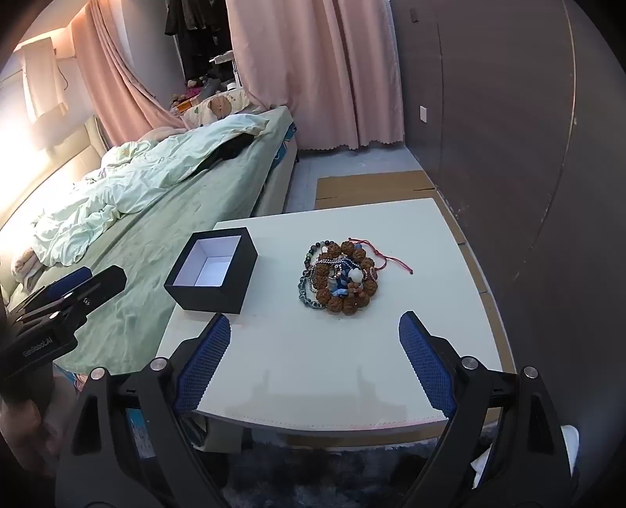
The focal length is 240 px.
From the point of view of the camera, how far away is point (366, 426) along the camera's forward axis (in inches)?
7.15

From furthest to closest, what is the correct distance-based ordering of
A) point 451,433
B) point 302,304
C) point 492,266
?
point 492,266
point 302,304
point 451,433

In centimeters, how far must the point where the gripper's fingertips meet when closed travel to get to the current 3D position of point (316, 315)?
17.1

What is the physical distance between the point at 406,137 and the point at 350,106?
505mm

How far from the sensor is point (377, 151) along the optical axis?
66.15 inches

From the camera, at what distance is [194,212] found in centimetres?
56.7

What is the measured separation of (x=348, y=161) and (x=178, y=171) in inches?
47.39

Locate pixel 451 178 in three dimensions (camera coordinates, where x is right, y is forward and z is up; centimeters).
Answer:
(65.5, 97.8, 34.3)

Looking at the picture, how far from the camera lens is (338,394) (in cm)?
21.6

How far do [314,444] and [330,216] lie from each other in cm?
59.2

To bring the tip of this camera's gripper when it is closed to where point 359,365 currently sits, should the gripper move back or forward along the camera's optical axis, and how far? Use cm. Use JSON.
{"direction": "forward", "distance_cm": 10.7}

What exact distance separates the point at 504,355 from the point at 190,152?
133.5 cm

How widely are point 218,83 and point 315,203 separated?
1922mm

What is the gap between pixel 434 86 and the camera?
2.855 feet

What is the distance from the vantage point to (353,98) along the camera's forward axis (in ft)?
4.548

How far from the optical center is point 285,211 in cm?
129.6

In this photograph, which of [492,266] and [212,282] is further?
[492,266]

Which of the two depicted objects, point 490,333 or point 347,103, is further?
point 347,103

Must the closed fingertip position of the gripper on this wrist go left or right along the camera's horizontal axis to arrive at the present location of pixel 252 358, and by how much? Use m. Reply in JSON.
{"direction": "left", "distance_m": 0.075}

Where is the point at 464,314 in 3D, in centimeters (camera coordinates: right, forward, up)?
(18.2, 24.3, -7.8)

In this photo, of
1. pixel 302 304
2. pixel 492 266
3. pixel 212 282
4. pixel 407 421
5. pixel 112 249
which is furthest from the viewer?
pixel 492 266

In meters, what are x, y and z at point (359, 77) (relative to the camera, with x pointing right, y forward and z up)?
(0.301, 1.272, 1.141)

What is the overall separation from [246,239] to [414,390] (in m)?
0.301

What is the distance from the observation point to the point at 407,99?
1.316 m

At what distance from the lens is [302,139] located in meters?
1.644

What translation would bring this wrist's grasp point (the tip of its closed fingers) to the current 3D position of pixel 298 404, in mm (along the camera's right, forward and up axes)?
(-17, 85, -123)

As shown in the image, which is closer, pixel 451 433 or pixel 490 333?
pixel 451 433
